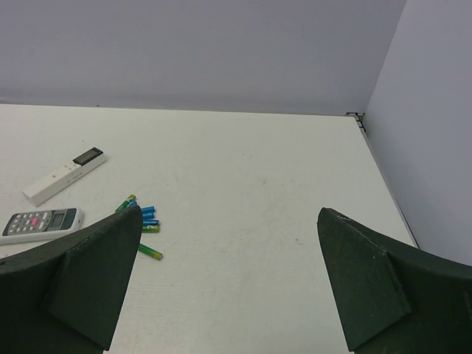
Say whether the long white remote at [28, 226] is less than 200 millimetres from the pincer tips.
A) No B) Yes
A)
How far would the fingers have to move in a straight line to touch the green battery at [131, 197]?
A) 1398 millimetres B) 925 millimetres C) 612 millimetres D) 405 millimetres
D)
